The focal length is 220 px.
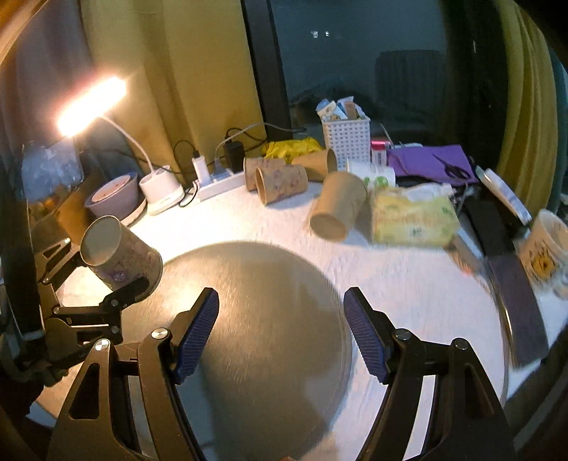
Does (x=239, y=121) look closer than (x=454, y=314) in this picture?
No

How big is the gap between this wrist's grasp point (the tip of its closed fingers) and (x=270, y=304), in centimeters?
11.3

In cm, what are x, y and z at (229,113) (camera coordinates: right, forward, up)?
(-11.8, 43.2, 26.7)

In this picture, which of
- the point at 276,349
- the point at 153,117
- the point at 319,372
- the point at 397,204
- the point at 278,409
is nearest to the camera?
the point at 278,409

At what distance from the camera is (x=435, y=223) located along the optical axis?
8.82 inches

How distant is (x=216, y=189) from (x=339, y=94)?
43.3 centimetres

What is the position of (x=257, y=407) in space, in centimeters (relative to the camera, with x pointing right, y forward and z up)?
(-2.1, 14.5, -15.5)

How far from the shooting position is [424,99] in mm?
589

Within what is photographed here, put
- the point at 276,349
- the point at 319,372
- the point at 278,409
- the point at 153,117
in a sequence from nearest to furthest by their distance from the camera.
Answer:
the point at 278,409, the point at 319,372, the point at 276,349, the point at 153,117

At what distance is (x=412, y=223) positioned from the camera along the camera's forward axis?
0.775ft

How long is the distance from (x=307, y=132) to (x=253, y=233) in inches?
12.93

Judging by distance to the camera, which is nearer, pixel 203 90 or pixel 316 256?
pixel 316 256

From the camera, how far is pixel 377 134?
0.43m

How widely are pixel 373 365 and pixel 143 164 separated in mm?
593

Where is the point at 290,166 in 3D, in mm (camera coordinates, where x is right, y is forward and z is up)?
(15, 379, 116)

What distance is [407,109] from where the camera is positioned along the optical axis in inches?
23.69

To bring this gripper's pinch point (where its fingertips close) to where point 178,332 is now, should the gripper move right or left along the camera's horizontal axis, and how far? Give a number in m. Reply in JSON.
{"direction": "left", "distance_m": 0.043}

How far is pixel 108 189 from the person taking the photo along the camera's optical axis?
44.2 centimetres

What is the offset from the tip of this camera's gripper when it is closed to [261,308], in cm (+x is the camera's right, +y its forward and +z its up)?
(-2.4, 10.1, -4.8)

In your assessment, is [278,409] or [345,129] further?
[345,129]

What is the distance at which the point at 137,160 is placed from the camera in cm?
44.8

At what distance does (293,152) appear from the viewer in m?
0.45

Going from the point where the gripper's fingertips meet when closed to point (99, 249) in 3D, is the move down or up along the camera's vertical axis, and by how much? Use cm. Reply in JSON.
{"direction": "up", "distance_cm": 2.1}

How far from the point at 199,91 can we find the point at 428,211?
481mm

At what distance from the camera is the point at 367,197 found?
30.8 centimetres

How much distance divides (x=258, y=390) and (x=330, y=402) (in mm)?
64

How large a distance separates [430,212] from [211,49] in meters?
0.49
